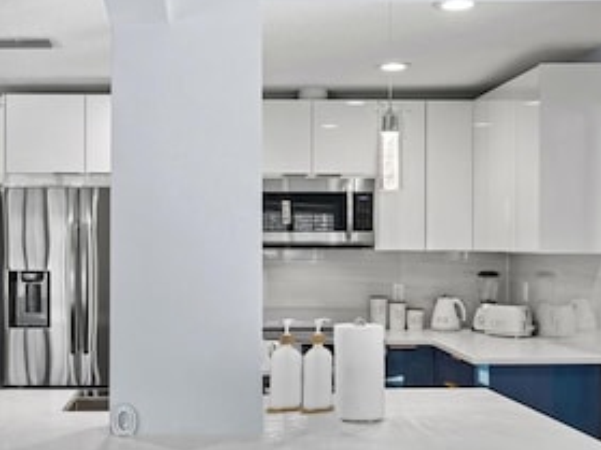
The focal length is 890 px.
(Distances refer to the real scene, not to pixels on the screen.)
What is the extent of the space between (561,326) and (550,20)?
174 centimetres

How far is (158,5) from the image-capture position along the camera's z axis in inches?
94.8

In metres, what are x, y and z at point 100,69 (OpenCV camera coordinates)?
(-1.11, -0.86, 4.82)

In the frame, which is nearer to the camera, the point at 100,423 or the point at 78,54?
the point at 100,423

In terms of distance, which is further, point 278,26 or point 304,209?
point 304,209

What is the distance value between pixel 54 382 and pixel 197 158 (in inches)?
125

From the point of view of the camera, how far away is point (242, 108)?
8.53ft

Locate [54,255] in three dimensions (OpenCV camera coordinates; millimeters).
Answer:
(-1509, 185, 5314)

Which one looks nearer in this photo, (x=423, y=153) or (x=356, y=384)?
(x=356, y=384)

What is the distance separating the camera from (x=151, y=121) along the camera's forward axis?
8.45 ft

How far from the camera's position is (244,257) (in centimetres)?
259

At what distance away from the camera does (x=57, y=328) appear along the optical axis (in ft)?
17.5

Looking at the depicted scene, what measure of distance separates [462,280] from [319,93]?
156 centimetres

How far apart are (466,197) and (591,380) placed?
1.48 meters

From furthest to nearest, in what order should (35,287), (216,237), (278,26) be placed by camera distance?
(35,287) → (278,26) → (216,237)

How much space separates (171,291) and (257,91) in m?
0.64

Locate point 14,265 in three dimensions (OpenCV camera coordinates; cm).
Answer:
(-175, 25, 526)

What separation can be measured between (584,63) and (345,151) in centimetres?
145

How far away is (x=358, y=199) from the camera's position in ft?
18.1

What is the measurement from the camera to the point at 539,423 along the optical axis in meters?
2.74

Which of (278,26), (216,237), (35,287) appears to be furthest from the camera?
(35,287)

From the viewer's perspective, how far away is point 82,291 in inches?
211

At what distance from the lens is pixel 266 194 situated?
5.43 m
